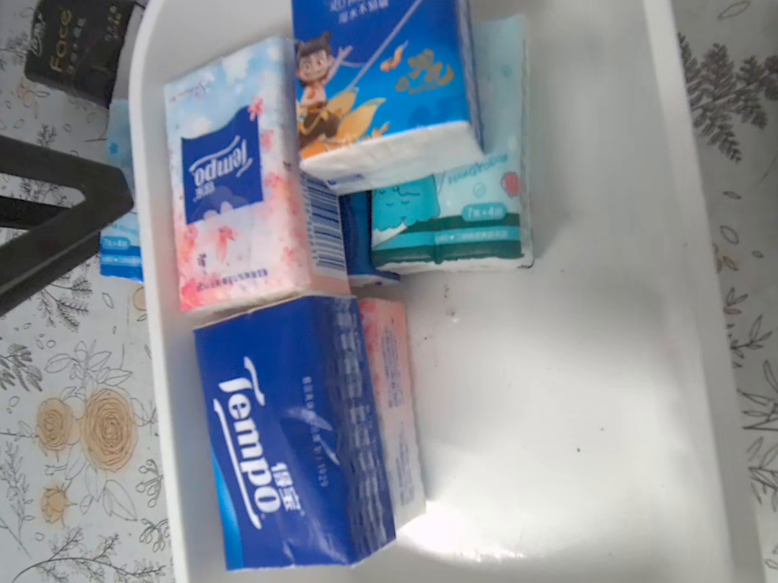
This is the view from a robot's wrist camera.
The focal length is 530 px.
- How much jaw opening does the dark blue packet at [299, 432] require?
- About 2.1 in.
- What's the range from the camera to the dark blue packet at [299, 432]?
- About 6.0 in.
